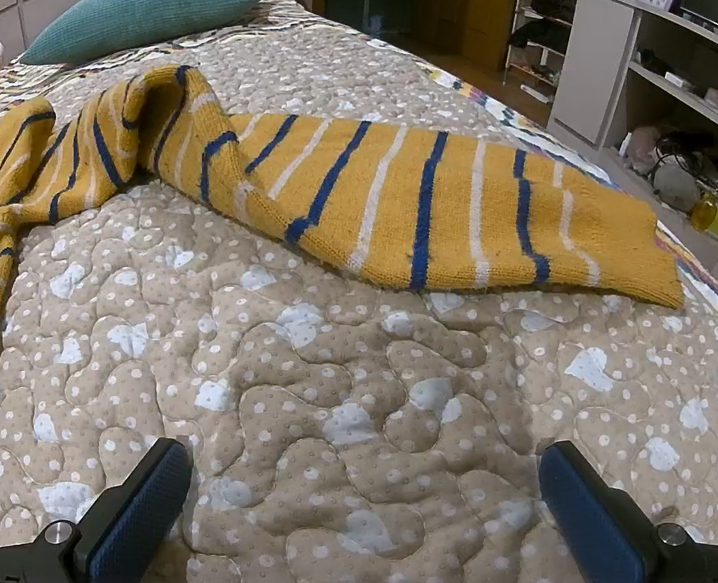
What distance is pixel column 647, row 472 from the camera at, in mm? 96mm
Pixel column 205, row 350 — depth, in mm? 125mm
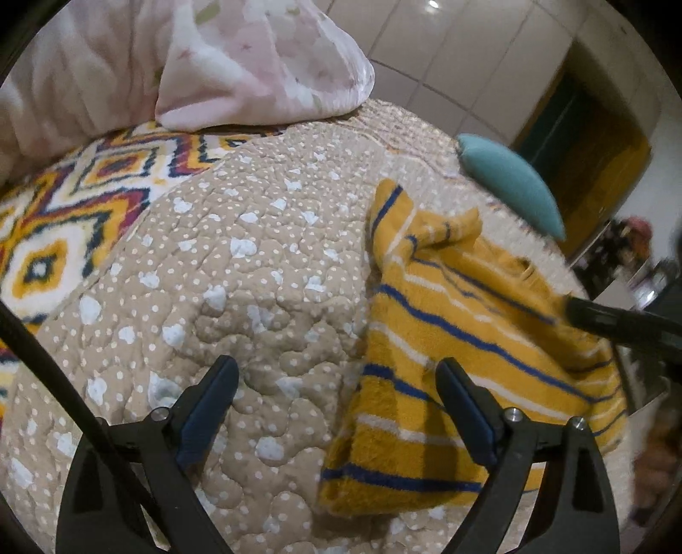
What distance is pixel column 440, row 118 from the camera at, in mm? 1530mm
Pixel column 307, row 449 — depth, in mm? 94mm
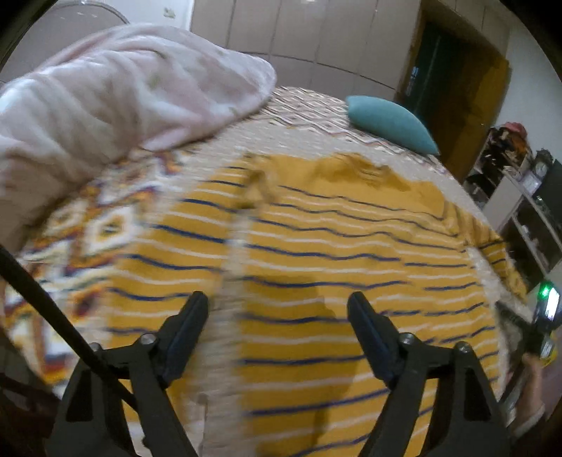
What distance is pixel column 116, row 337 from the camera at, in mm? 133mm
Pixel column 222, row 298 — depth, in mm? 188mm
